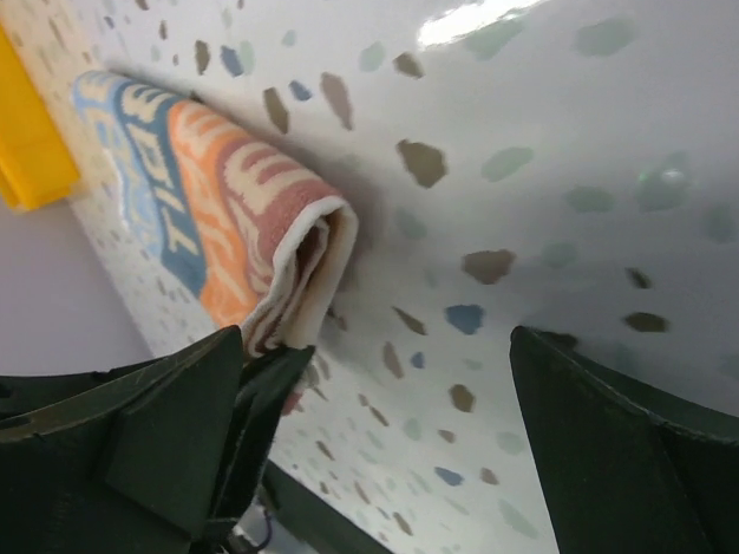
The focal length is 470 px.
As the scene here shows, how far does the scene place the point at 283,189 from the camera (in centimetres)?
15.9

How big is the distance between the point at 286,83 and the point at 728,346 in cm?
16.4

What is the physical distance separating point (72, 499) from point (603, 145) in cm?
12.1

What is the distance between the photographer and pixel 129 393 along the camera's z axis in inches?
3.51

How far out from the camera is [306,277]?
17.0cm

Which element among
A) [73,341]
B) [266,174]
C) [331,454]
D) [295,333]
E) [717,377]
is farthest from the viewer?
[73,341]

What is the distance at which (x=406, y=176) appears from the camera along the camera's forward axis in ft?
0.509

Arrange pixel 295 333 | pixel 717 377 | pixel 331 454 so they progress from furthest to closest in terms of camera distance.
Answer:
1. pixel 331 454
2. pixel 295 333
3. pixel 717 377

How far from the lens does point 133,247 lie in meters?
0.492

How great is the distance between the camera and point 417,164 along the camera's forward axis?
149 millimetres

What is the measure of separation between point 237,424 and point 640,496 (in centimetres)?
14.7

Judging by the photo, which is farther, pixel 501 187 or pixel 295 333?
pixel 295 333

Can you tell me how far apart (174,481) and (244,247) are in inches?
4.77

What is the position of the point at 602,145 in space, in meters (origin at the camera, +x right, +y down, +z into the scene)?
(0.053, -0.030, 0.105)

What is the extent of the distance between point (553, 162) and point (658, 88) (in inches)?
1.10

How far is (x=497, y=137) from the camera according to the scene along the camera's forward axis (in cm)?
12.3

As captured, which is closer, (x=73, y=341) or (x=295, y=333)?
(x=295, y=333)

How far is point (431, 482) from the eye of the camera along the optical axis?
243 mm

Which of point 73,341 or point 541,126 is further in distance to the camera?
point 73,341

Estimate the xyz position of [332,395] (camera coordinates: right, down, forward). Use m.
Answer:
(-0.023, 0.073, 0.286)

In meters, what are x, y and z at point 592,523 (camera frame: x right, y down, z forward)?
(0.045, 0.050, 0.092)

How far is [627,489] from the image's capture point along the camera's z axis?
0.259 feet

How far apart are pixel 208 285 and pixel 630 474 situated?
25.5 centimetres
